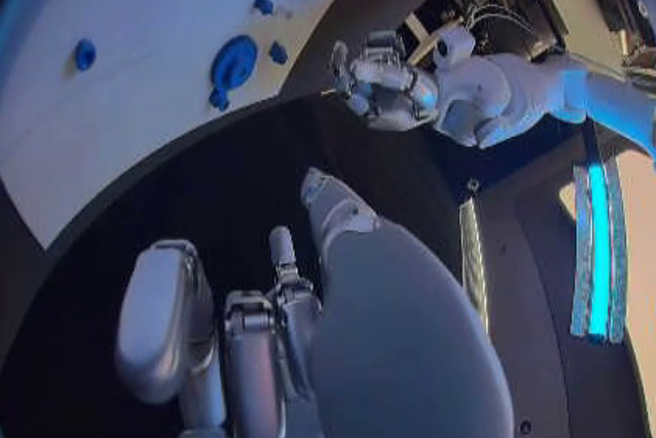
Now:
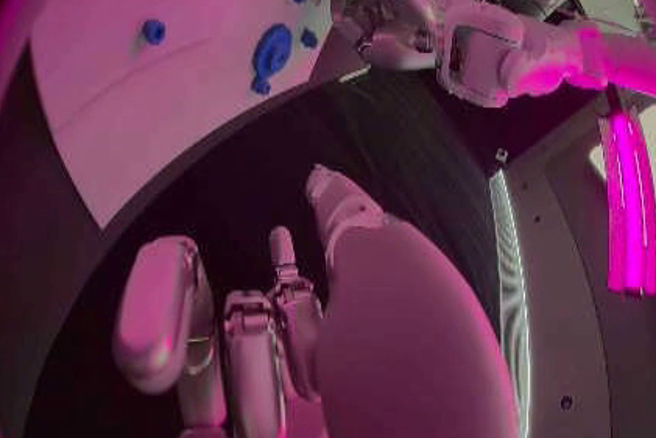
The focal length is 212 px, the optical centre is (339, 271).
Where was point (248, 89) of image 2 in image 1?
[205, 103]
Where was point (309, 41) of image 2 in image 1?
[278, 55]
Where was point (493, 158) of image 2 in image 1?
[464, 186]
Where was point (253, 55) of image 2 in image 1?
[210, 68]
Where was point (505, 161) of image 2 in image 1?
[476, 190]
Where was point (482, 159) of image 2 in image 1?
[454, 187]
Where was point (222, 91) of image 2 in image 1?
[173, 105]
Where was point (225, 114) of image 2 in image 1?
[178, 129]
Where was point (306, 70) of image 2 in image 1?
[274, 85]
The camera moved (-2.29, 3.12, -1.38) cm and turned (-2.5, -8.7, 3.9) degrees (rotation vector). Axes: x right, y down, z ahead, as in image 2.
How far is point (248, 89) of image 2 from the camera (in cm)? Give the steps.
Same point in image 1: (205, 103)
Lens distortion: too large to triangulate
Depth ≈ 23.1 cm
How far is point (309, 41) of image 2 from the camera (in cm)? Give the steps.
Same point in image 1: (278, 55)
Lens distortion: too large to triangulate
Depth ≈ 23.3 cm
